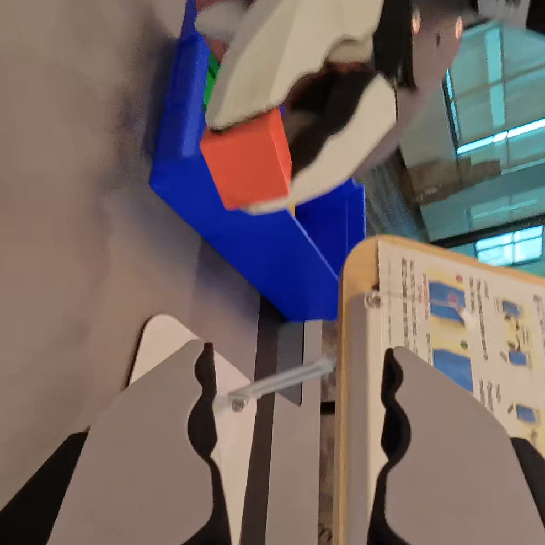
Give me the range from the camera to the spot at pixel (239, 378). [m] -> 0.441 m
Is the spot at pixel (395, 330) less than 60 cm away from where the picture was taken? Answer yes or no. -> yes
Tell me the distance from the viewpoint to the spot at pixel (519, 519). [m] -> 0.064 m
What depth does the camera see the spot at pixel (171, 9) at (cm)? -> 51.3 cm
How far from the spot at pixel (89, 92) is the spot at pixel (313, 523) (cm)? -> 50.1 cm
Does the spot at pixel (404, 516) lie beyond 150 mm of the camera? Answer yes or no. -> no
